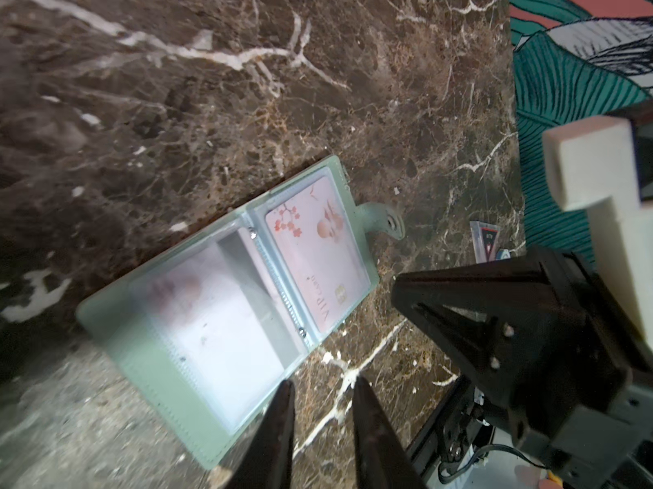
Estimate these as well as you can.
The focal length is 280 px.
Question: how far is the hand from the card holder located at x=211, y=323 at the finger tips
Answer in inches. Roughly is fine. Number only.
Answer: 3

